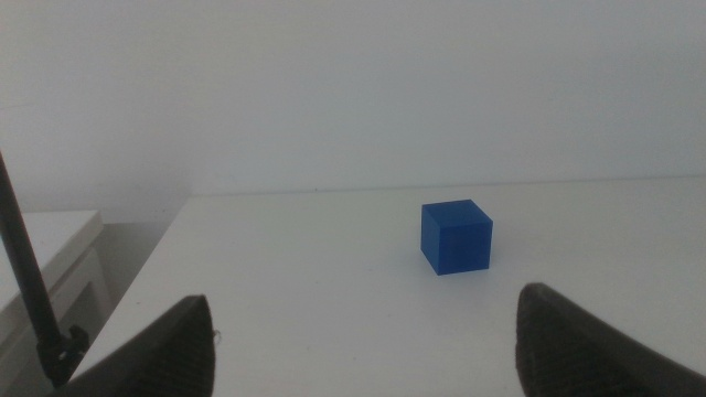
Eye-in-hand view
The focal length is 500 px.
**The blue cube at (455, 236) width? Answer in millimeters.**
Around 68 millimeters, I'd say.

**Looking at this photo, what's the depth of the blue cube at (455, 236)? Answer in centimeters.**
Around 44.9 centimeters.

